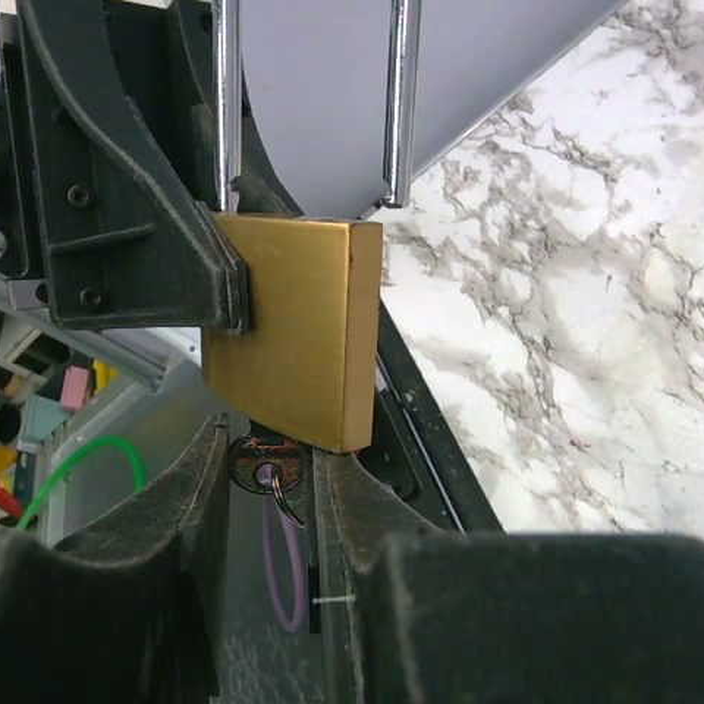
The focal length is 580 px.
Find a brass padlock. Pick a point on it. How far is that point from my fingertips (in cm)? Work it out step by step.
Where the fingertips would meet: pixel (279, 431), depth ≈ 14.9 cm
Brass padlock: pixel (299, 373), depth ≈ 11.7 cm
Ahead = object depth - fingertip depth = 11.7 - 14.9 = -3.2 cm
Right of the fingertips ≈ 0.5 cm
Down from the fingertips ≈ -1.6 cm
Total distance = sqrt(ahead^2 + right^2 + down^2) = sqrt((-3.2)^2 + 0.5^2 + (-1.6)^2) = 3.6 cm
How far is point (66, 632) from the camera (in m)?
0.041
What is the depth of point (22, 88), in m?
0.172
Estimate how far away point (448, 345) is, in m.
0.516
